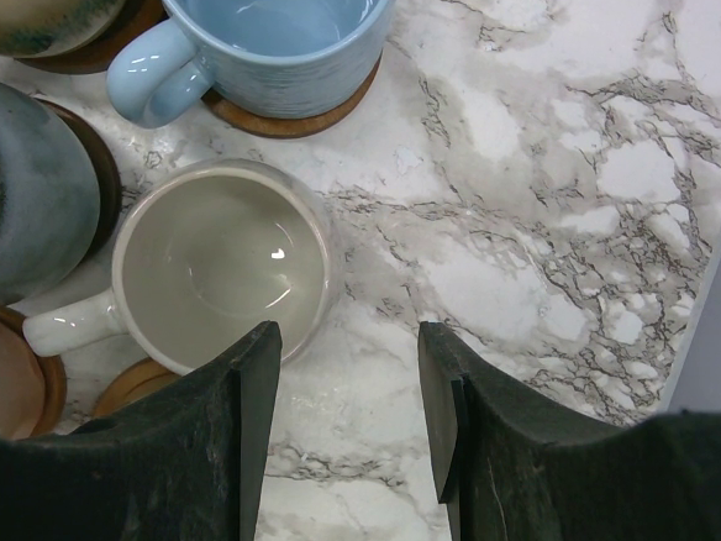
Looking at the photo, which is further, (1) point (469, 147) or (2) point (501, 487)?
(1) point (469, 147)

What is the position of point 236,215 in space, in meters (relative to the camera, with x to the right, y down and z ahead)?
(-0.065, -0.029, 0.257)

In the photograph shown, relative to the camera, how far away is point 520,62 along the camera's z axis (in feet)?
0.923

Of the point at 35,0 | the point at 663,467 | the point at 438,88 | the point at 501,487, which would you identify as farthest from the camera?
the point at 438,88

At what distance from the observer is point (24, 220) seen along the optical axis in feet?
0.569

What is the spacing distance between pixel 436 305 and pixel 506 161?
95mm

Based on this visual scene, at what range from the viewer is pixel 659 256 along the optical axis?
30.4cm

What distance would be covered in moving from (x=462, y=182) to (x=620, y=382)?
166 millimetres

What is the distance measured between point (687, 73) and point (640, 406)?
215 millimetres

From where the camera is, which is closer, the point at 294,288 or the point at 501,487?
the point at 501,487

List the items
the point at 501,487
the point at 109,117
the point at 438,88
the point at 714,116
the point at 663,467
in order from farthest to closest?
the point at 714,116, the point at 438,88, the point at 109,117, the point at 501,487, the point at 663,467

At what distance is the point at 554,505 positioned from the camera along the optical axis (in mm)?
53

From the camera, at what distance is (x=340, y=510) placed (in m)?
0.288

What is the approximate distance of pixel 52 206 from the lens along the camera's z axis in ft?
0.609

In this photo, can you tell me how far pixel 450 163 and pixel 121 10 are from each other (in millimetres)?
185

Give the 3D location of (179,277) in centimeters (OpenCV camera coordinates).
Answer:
(-8.7, 0.3, 23.6)

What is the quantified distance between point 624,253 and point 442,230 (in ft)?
0.395

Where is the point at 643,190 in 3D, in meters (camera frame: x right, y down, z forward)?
(0.178, -0.050, 0.299)

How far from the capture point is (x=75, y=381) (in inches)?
10.23

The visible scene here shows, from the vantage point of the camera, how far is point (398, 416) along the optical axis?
288mm

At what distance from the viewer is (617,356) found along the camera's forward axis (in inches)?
12.04

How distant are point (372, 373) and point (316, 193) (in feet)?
0.355

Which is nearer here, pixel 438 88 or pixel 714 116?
pixel 438 88
